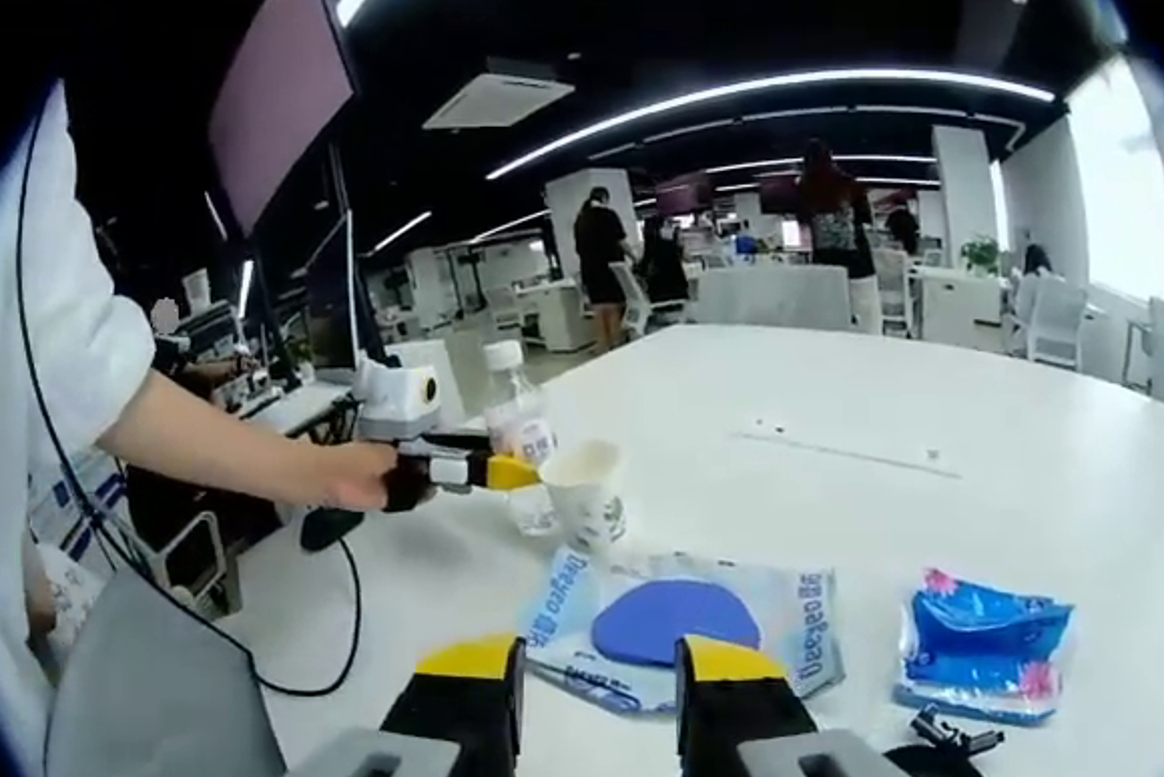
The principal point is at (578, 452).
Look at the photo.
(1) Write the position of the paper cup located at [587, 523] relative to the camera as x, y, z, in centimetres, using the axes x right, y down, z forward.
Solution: (-0.7, 5.4, 32.8)
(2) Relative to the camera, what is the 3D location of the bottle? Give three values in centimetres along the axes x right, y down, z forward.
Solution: (-6.2, -2.1, 35.0)
